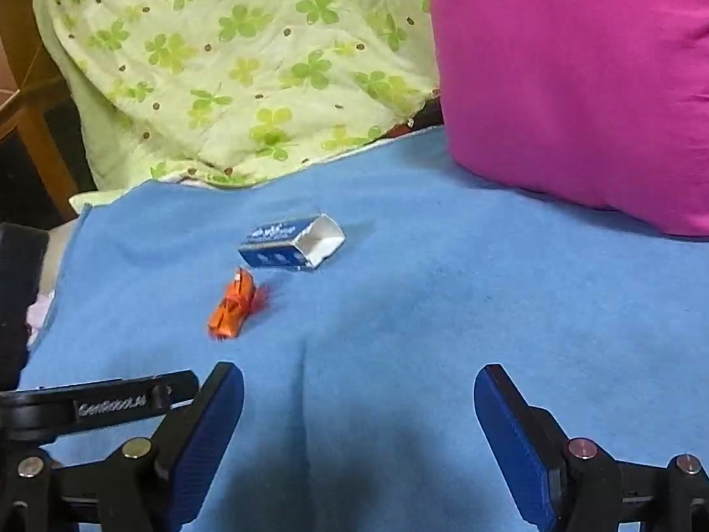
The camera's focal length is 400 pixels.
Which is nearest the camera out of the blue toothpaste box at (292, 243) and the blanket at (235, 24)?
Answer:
blue toothpaste box
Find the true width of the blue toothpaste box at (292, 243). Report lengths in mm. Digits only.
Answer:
50
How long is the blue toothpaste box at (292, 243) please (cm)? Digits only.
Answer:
10.9
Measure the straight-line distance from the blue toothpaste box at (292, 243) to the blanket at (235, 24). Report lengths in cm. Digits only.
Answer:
74.7
